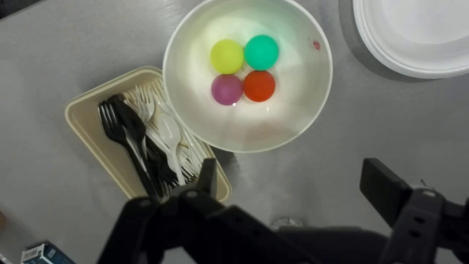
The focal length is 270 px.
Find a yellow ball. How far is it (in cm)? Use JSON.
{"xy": [227, 54], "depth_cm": 31.2}
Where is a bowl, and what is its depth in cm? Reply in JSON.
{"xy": [248, 127], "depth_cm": 34.4}
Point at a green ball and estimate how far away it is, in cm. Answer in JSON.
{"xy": [261, 50], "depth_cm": 30.2}
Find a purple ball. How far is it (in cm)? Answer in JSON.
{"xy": [227, 85], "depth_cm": 32.5}
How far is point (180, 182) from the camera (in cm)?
40.3
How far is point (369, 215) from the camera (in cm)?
46.8
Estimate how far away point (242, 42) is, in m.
0.322
